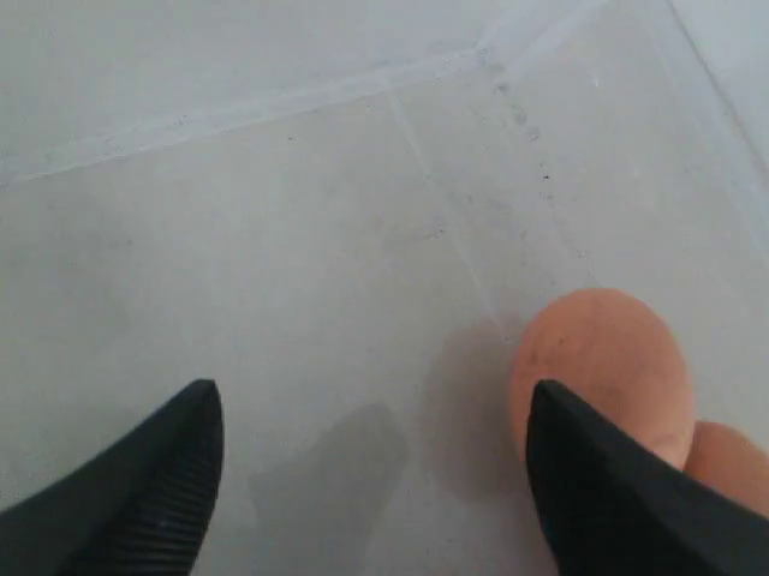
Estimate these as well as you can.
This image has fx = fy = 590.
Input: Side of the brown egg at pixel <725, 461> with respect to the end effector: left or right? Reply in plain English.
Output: Measured against the claw, the brown egg at pixel <725, 461> lies right.
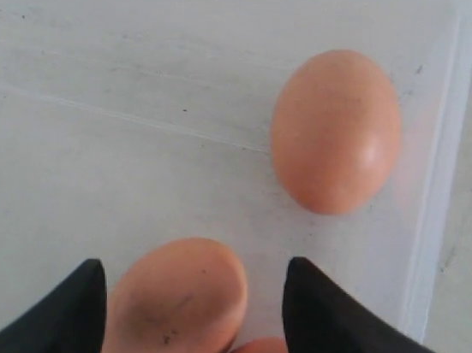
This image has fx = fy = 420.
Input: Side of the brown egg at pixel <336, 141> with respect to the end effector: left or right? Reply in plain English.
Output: Measured against the claw, the brown egg at pixel <336, 141> lies right.
